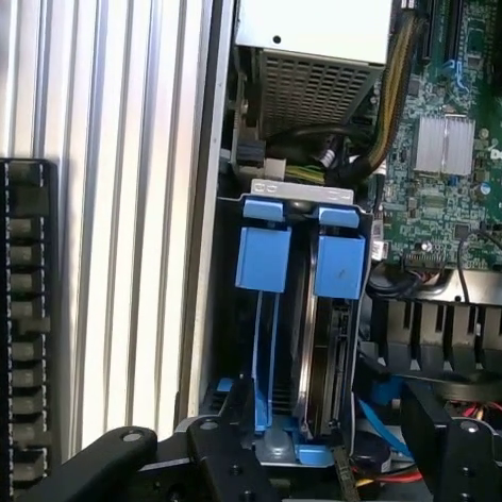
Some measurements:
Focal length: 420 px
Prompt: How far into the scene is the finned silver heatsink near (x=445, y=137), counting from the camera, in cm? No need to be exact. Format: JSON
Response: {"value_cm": 32}

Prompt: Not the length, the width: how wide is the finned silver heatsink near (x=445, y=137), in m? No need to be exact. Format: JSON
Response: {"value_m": 0.04}

